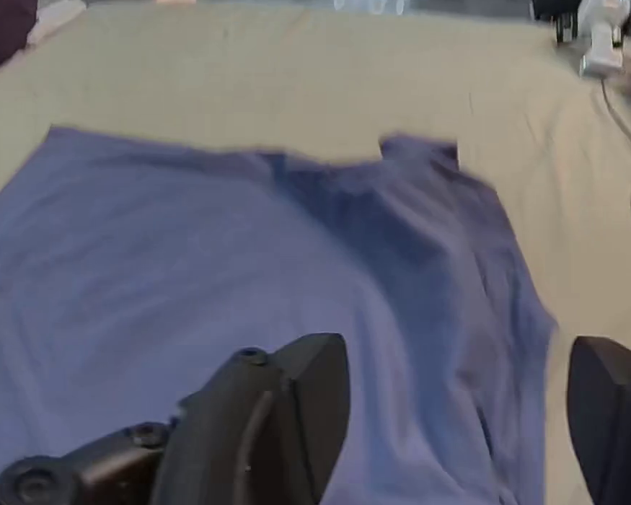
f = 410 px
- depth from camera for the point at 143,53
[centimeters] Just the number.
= 73.5
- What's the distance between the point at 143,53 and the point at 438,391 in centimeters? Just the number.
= 79.4
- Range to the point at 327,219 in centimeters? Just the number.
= 40.0
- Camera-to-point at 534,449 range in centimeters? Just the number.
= 24.0
